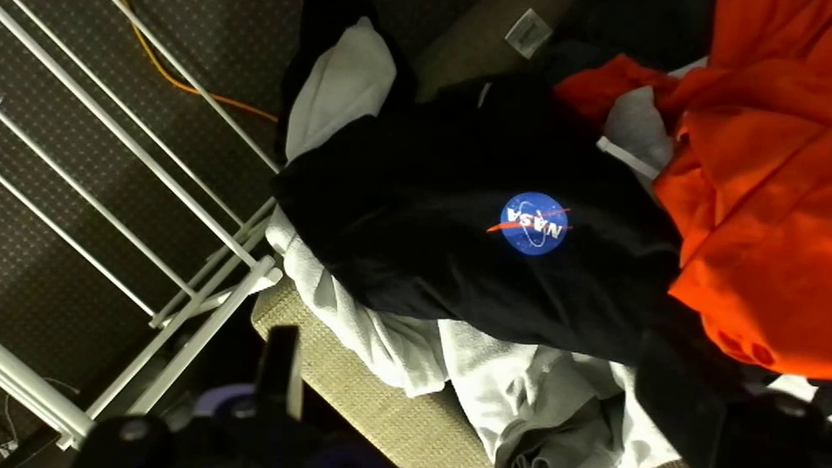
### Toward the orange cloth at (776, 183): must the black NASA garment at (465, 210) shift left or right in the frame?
right

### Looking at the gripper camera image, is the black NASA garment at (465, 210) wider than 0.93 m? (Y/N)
N

